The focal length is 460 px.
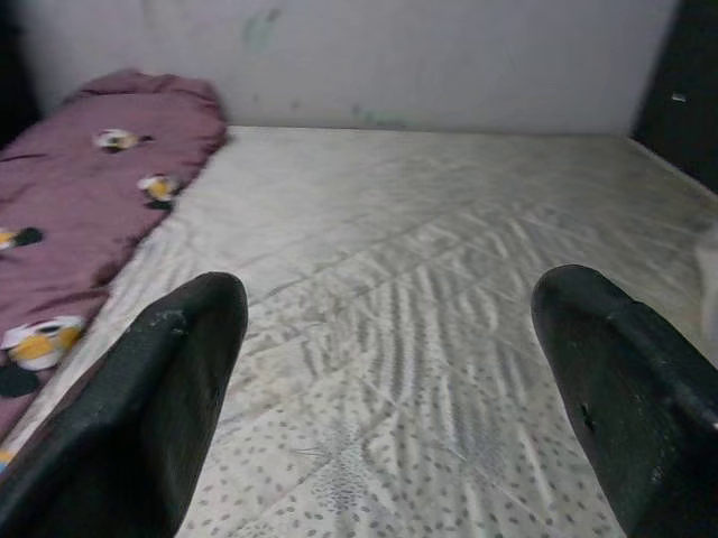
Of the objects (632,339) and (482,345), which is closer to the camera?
(632,339)

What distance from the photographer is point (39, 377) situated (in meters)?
0.550

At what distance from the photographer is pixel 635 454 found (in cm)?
6.7

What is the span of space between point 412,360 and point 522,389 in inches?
5.48

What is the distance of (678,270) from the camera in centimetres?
78.2

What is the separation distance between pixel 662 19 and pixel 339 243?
3.530ft

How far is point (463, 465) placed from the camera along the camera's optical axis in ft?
1.545

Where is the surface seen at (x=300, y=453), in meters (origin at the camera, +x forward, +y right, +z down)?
(0.479, -0.064, 0.193)

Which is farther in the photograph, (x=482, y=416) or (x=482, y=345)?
(x=482, y=345)

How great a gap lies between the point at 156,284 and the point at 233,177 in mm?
401

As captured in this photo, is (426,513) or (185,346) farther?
(426,513)

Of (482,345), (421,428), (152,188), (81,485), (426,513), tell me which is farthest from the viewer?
(152,188)

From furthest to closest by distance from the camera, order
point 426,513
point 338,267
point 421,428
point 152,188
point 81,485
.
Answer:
point 152,188 > point 338,267 > point 421,428 > point 426,513 > point 81,485

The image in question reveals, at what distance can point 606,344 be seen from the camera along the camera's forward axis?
0.072 meters

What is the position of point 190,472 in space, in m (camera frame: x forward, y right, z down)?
(0.075, -0.028, 0.034)

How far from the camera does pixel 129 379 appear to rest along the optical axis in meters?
0.061

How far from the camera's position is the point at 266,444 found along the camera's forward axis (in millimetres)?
487

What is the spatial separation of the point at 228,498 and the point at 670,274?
2.516ft

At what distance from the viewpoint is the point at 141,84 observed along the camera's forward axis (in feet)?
4.074

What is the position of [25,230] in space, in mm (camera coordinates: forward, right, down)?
(797, -591, -70)

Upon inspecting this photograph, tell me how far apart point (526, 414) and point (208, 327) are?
52.3 centimetres

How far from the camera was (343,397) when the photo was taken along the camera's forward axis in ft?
1.773

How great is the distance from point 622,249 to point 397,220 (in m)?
0.419
